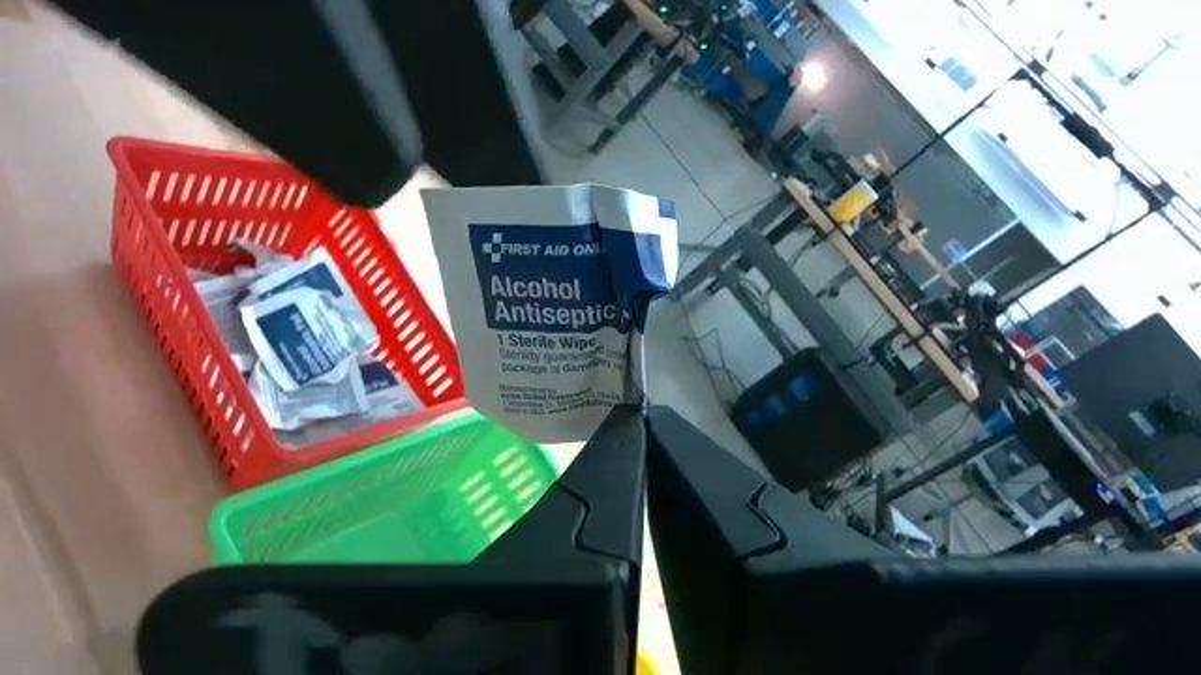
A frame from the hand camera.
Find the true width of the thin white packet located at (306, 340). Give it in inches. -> My estimate is 1.8 inches.
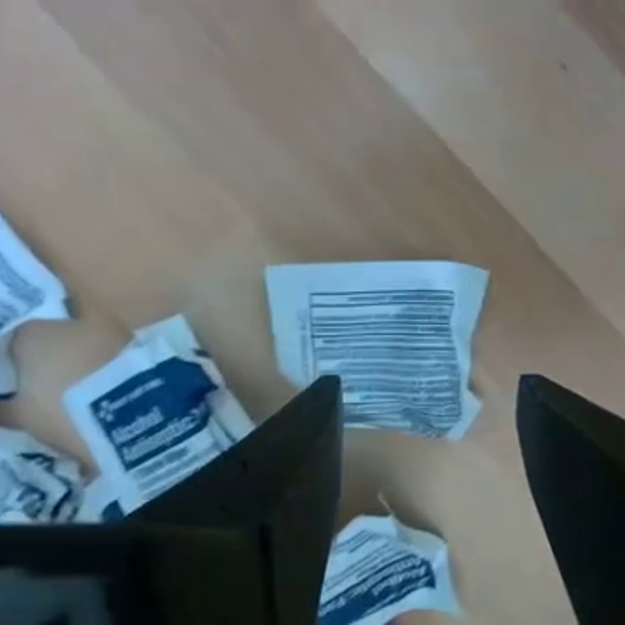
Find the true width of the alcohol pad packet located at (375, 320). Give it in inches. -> My estimate is 1.8 inches.
